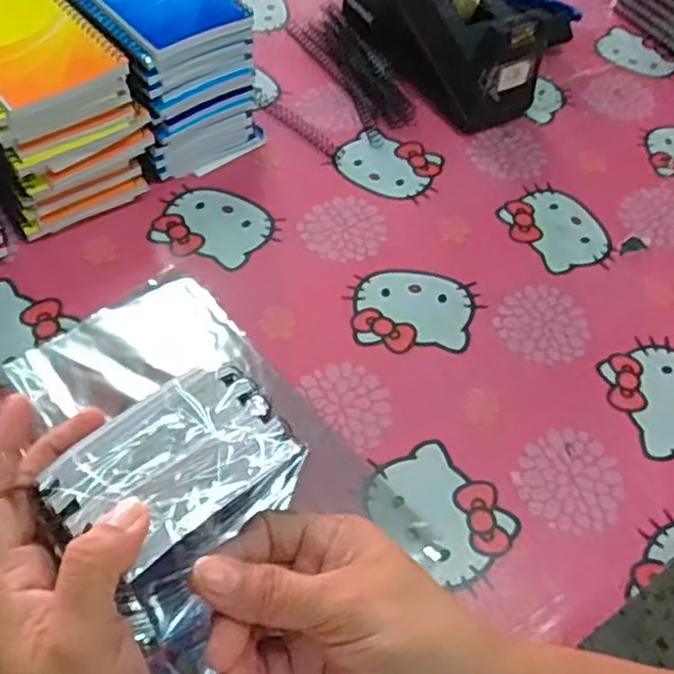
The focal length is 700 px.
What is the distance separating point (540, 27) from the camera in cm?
55.5

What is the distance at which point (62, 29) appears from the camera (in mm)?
450

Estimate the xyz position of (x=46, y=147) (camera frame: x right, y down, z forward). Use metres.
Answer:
(-0.188, -0.123, 0.439)

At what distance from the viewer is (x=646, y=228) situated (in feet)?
1.835

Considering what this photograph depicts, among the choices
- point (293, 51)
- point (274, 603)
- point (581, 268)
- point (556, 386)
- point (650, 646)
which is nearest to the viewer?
point (274, 603)

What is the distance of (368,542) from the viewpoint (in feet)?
0.898

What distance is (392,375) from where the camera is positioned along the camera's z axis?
0.455 metres

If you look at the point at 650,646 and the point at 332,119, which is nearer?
the point at 332,119

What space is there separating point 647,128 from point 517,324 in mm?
269

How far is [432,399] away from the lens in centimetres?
45.1

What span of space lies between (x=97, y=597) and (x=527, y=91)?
21.02 inches

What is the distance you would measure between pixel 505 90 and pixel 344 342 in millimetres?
270

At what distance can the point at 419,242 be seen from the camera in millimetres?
527

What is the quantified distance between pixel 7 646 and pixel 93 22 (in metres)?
0.396

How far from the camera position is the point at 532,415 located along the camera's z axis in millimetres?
455

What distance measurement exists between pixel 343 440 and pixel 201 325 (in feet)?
0.377

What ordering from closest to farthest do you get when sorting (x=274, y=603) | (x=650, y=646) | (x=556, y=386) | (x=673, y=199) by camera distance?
(x=274, y=603)
(x=556, y=386)
(x=673, y=199)
(x=650, y=646)

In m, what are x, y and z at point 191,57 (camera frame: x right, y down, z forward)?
(-0.102, -0.195, 0.477)

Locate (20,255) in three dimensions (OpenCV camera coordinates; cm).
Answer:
(-22.1, -5.7, 47.7)

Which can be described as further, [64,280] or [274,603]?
[64,280]

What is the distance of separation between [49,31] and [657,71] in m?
0.554

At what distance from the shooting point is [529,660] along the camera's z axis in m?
0.260

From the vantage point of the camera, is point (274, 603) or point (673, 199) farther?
point (673, 199)
